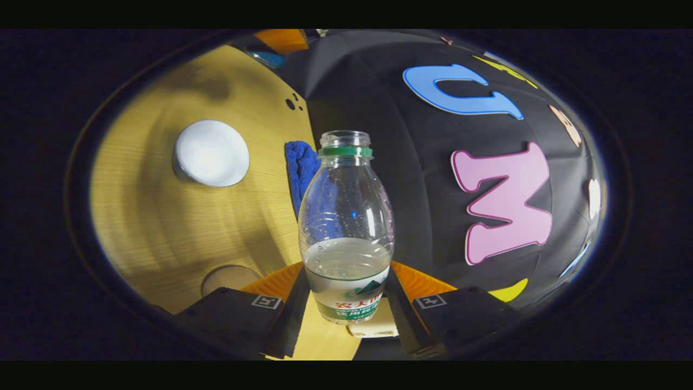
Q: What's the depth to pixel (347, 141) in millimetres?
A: 99 mm.
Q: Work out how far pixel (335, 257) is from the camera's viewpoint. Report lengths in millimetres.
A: 102 mm.
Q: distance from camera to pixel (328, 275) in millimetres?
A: 105 mm.
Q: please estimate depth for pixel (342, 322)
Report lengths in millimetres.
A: 122 mm.
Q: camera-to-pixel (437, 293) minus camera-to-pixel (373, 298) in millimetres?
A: -31 mm.
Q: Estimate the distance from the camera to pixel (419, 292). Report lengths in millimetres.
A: 90 mm.
